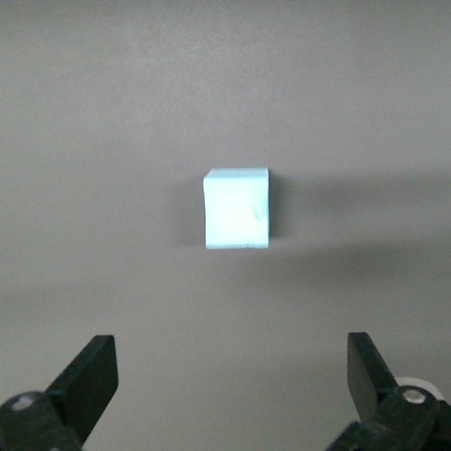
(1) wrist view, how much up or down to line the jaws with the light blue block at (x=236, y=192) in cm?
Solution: 6.1 up
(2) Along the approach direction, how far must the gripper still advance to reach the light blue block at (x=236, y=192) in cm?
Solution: 19.2
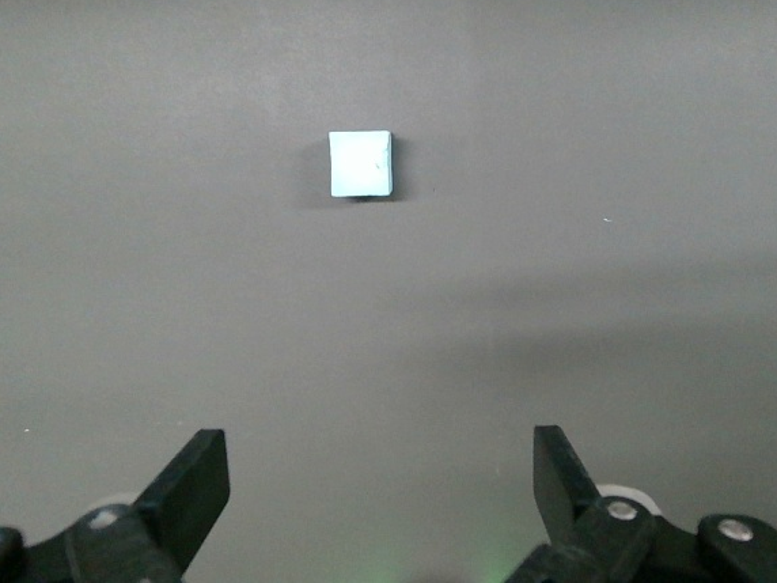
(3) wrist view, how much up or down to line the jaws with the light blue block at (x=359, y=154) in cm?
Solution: 13.6 up
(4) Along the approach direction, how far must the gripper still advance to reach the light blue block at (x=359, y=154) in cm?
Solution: 35.8
